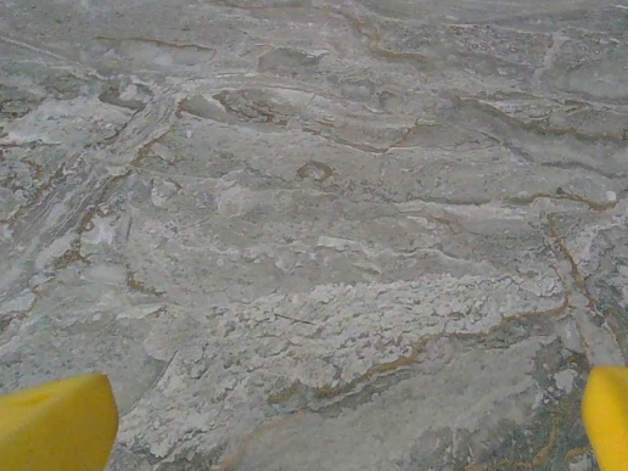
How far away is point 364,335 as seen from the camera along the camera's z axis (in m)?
0.161

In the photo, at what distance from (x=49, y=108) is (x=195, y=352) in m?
0.147

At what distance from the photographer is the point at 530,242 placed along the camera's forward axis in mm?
178

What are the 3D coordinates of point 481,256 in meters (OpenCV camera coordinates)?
(0.063, 0.008, 0.176)

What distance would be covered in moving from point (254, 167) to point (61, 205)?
78 millimetres

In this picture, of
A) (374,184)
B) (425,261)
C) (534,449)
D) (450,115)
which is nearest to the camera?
(534,449)

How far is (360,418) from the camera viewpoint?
14.6 centimetres

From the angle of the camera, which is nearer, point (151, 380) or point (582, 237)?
point (151, 380)

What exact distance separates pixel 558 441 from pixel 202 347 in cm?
11.4

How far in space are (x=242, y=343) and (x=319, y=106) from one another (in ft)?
0.390

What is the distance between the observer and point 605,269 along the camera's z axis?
170 millimetres

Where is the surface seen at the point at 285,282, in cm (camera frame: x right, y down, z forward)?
(-1.0, 1.7, 17.3)

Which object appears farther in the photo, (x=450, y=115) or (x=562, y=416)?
(x=450, y=115)

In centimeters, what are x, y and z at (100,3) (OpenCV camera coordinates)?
(-12.5, -13.6, 27.9)

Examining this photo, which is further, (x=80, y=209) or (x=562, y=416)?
(x=80, y=209)

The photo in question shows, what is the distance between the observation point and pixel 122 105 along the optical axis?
22.8cm

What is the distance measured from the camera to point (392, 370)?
0.154 meters

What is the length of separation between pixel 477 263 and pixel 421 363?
0.045 meters

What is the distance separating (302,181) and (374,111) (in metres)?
0.054

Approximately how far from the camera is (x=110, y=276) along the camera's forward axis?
17.6 cm

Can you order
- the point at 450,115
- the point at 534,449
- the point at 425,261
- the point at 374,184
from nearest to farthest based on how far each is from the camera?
the point at 534,449 → the point at 425,261 → the point at 374,184 → the point at 450,115

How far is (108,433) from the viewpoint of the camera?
0.098m

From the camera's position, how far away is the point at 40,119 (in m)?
0.224
